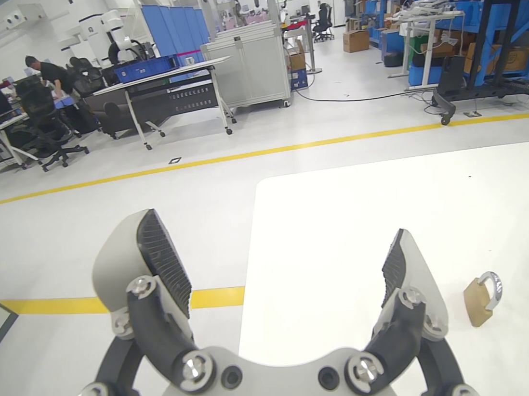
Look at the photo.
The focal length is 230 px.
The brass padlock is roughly 3.5 cm across.
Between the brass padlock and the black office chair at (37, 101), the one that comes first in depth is the brass padlock.
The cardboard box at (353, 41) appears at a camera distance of 521.6 cm.
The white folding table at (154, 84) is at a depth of 253.5 cm.
